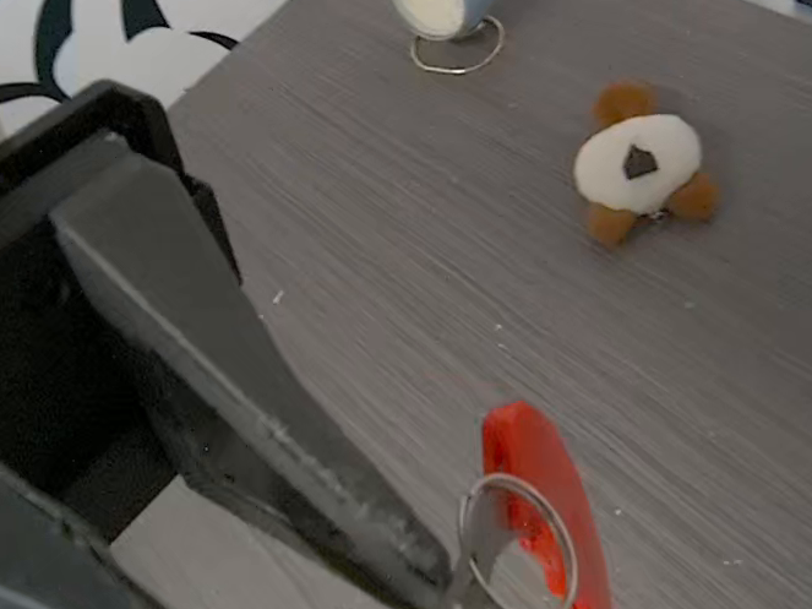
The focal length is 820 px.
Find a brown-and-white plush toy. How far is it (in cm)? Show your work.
Position in the image: (639, 174)
Endpoints: (574, 176), (698, 140)
Apparent span = √((698 − 574)² + (176 − 140)²) = 129 px
Physical span ≈ 7.6 cm
Distance = focal length × physical span / apparent span = 820 × 7.6 / 129 = 48.3 cm
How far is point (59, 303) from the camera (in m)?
0.141
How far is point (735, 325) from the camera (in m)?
0.464
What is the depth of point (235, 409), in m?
0.124
